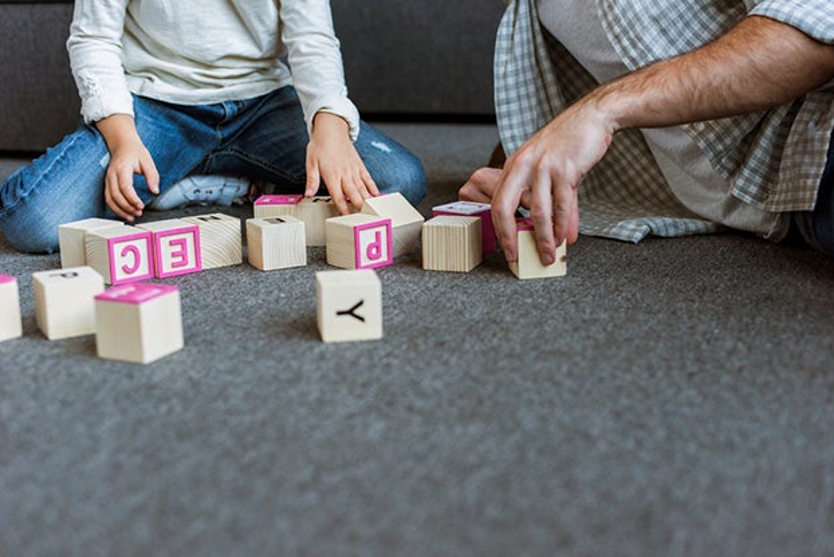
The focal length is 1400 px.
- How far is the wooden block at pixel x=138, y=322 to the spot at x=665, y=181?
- approximately 0.630 metres
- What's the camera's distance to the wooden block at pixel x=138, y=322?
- approximately 0.973 metres
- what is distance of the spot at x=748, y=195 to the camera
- approximately 1.253 metres
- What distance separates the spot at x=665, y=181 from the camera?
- approximately 1.402 metres
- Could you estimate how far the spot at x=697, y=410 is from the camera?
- approximately 0.911 metres
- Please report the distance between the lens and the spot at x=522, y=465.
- approximately 0.854 metres
